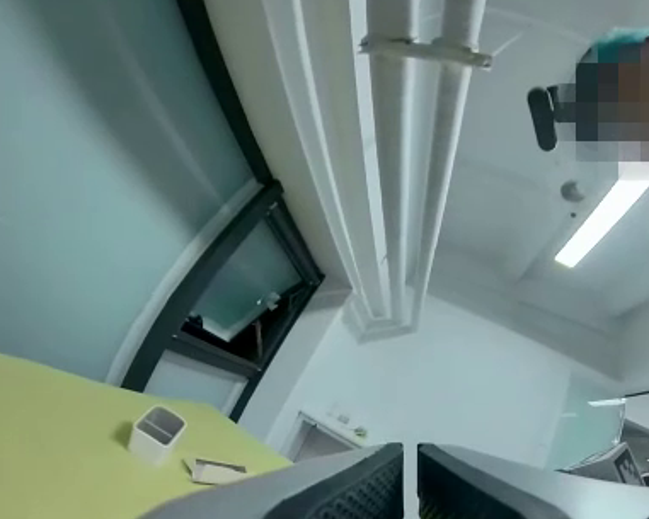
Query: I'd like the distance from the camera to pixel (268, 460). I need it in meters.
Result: I'd say 0.745 m.
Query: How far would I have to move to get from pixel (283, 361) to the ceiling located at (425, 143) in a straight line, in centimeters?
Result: About 155.2 cm, straight-line.
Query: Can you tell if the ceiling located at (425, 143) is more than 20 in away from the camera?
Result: Yes.
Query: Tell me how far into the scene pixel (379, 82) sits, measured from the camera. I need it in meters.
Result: About 0.836 m from the camera.
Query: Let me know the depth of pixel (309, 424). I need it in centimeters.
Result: Somewhere near 204.7 cm.
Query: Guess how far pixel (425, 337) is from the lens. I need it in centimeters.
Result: Close to 235.9 cm.
